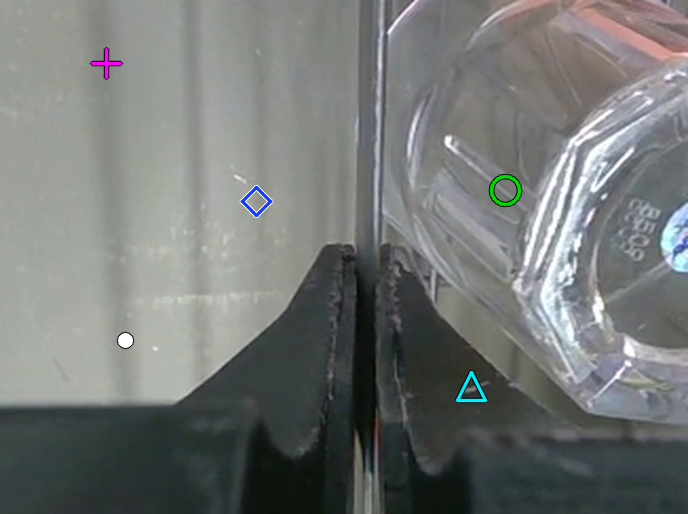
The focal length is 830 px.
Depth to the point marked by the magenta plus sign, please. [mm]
210 millimeters
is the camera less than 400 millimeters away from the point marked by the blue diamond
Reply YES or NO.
YES
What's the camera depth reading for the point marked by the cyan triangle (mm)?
86 millimeters
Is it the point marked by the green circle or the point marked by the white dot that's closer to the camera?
The point marked by the green circle
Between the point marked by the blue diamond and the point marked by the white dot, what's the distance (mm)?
56 millimeters
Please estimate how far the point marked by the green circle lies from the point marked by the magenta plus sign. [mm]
117 millimeters
